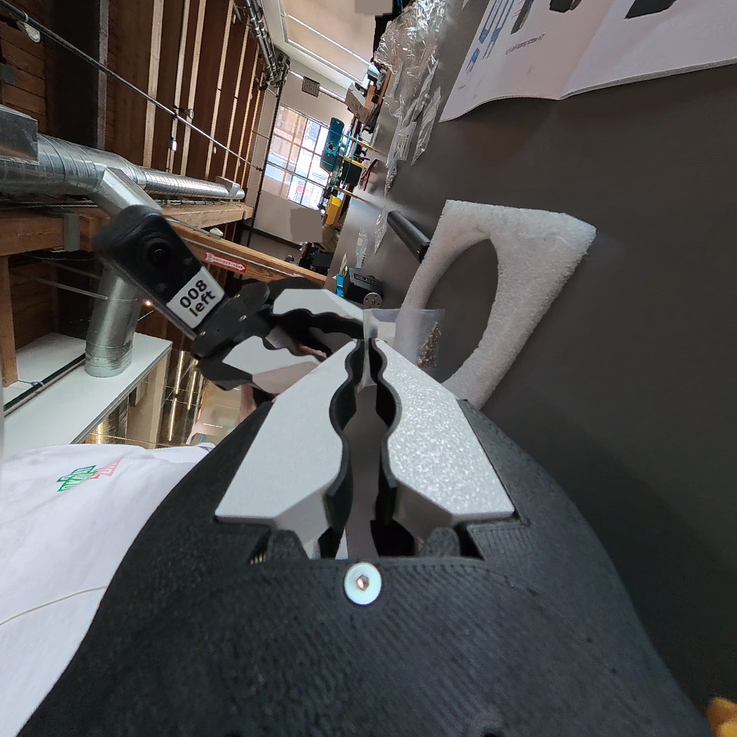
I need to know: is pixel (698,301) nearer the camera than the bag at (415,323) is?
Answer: yep
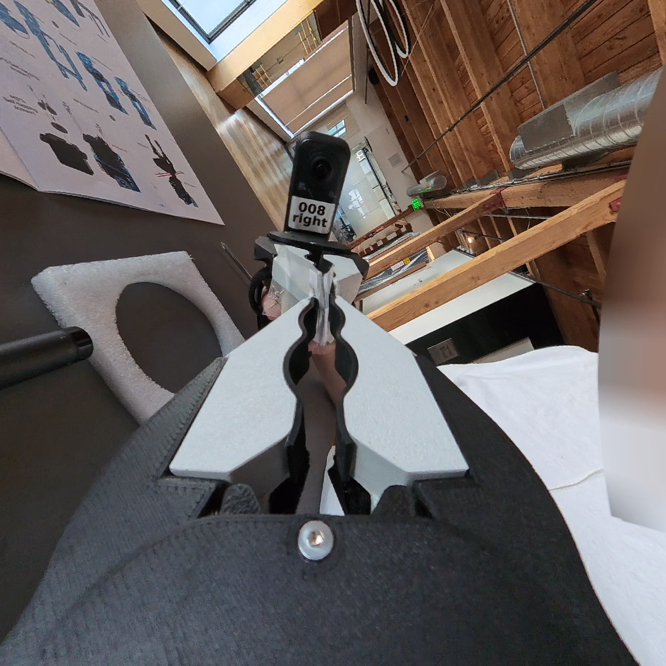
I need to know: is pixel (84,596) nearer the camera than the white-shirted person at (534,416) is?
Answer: yep
